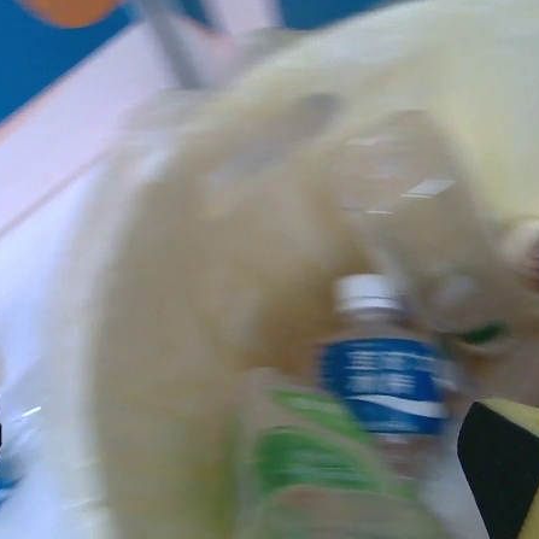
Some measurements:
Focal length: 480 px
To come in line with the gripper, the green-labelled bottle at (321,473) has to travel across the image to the left.
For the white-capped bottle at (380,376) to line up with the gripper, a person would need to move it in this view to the left.
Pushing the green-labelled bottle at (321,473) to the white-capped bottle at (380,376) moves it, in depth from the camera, farther
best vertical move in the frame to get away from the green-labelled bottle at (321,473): up
